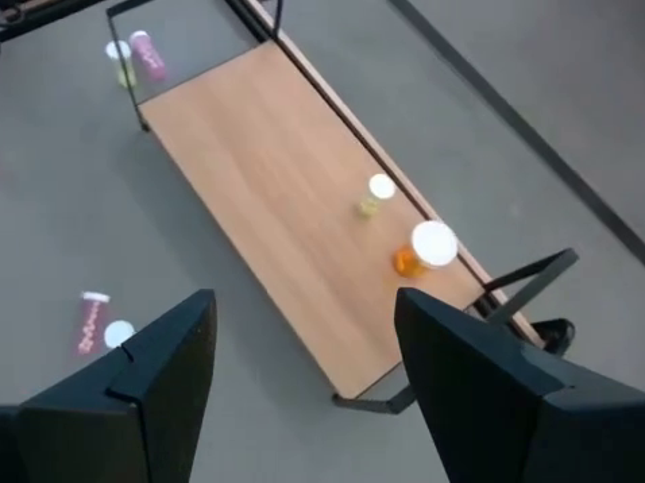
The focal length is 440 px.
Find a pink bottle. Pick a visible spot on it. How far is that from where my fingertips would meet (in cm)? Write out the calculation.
Where the fingertips would meet: at (318, 313), depth ≈ 10.9 cm
Pink bottle: at (141, 42), depth ≈ 58.6 cm
Ahead = object depth − fingertip depth = 58.6 − 10.9 = 47.7 cm
Right of the fingertips ≈ -19.0 cm
Down from the fingertips ≈ -28.0 cm
Total distance = √(ahead² + right² + down²) = √(47.7² + (-19.0)² + (-28.0)²) = 58.5 cm
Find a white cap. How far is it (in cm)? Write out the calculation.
Pixel: (435, 240)
Edge pixels: (434, 221), (434, 267)
Size in the image = 267 − 221 = 46 px
Physical size ≈ 4.4 cm
Depth = focal length × physical size ÷ size in the image = 440 × 4.4 ÷ 46 = 42.1 cm
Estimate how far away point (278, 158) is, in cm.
50.6
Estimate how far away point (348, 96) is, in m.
1.591
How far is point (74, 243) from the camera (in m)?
0.498
